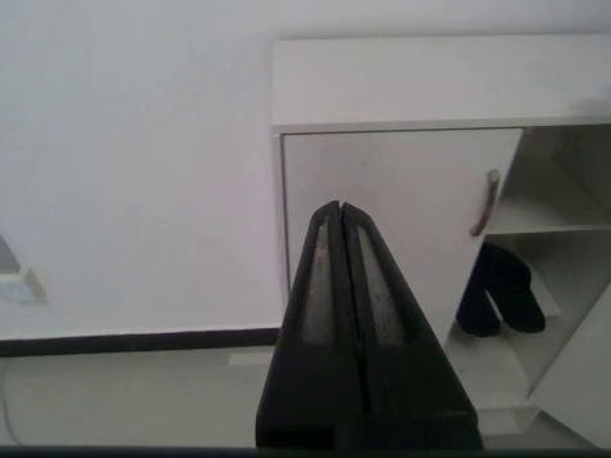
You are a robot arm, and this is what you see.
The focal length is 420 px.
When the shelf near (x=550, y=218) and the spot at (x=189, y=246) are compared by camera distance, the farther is the spot at (x=189, y=246).
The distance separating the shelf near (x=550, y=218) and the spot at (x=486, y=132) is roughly 30 centimeters.
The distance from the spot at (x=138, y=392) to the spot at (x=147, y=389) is 2 centimeters.
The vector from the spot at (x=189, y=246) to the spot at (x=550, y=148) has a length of 74 centimeters.
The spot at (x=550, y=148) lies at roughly 79 centimeters from the camera.
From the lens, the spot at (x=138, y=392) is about 103 centimeters away.
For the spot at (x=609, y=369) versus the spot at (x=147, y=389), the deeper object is the spot at (x=147, y=389).
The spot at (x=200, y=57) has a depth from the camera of 65 centimeters.
